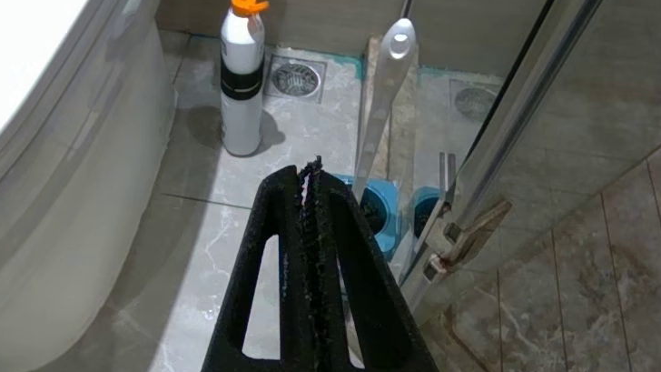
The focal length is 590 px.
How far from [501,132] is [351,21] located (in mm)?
674

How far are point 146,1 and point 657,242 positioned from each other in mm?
645

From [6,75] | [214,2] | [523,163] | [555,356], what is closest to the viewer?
[6,75]

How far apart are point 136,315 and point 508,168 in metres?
0.513

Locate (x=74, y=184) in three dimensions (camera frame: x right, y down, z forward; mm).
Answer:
(-235, -2, 511)

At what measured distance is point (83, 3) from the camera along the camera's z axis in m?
0.392

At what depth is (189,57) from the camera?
1049 millimetres

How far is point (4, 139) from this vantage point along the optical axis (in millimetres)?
331

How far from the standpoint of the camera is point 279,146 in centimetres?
93.9

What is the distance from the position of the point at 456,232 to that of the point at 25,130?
34.0cm

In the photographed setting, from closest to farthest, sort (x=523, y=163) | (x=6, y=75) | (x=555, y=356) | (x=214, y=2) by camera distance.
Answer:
(x=6, y=75)
(x=523, y=163)
(x=555, y=356)
(x=214, y=2)

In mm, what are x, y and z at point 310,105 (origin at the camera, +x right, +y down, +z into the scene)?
(-37, -136, 1005)

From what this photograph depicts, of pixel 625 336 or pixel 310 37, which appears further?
pixel 310 37

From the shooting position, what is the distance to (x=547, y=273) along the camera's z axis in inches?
27.24

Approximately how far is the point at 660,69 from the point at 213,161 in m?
0.663

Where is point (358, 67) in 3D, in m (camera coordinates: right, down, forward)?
(0.044, -0.209, 1.069)

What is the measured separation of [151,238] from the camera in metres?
0.805

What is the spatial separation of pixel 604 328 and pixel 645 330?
0.053 metres

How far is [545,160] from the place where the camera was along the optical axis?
0.431m

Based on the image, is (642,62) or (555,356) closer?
(642,62)

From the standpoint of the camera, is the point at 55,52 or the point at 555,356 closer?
the point at 55,52

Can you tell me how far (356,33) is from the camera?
106.0cm

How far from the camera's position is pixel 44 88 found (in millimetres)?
358
